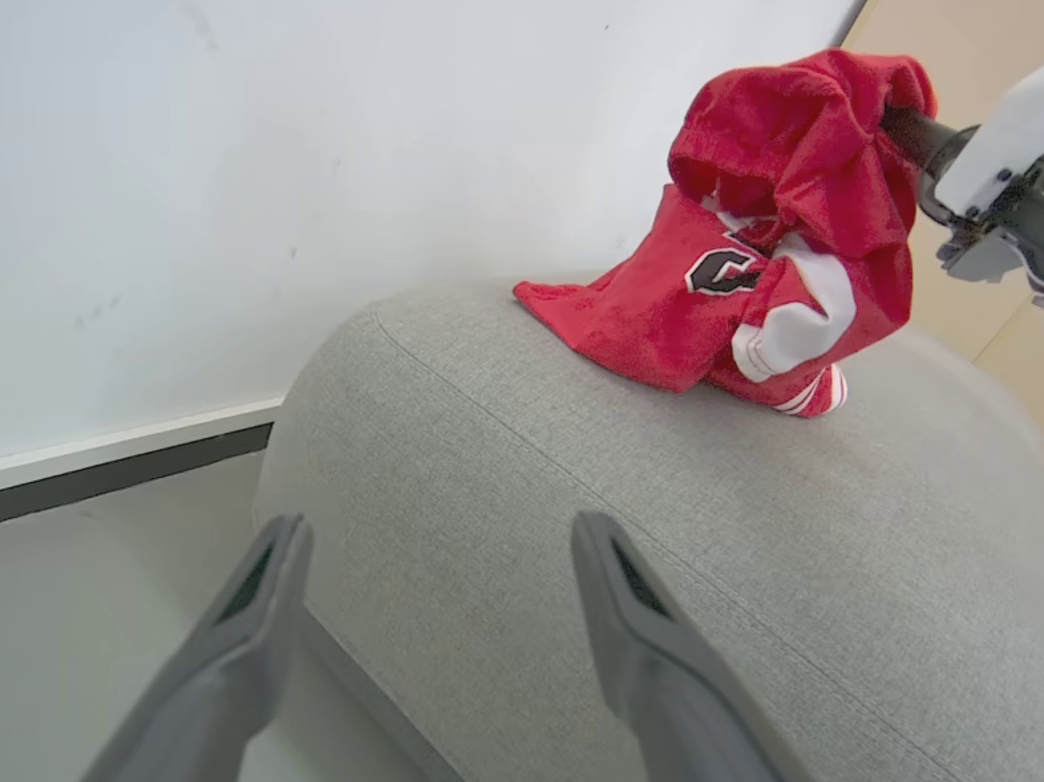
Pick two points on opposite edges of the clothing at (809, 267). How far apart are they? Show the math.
Real size ~ 16.7 cm
Edge pixels: (675, 141), (883, 337)
Size in pixels = sqrt((883 - 675)**2 + (337 - 141)**2) = 286 px
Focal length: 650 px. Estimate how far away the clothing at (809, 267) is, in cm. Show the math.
Depth = focal length * real size / size in pixels = 650 * 16.7 / 286 = 38.0 cm
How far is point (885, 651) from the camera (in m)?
0.322
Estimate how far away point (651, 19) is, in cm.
84.1
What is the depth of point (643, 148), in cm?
103.8
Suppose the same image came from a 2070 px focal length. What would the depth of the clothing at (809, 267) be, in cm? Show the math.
Depth = focal length * real size / size in pixels = 2070 * 16.7 / 286 = 120.9 cm
